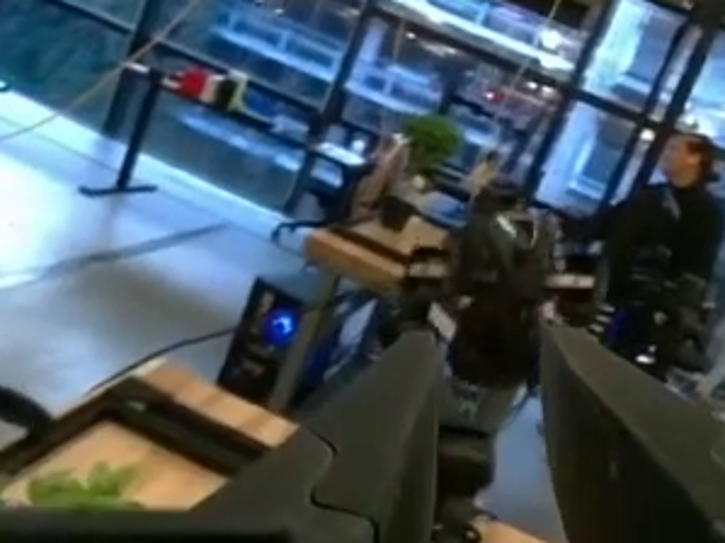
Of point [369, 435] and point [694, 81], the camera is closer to point [369, 435].
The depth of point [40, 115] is 5.35 m.
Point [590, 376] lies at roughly 0.09 m from the camera.
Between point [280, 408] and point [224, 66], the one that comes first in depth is point [280, 408].
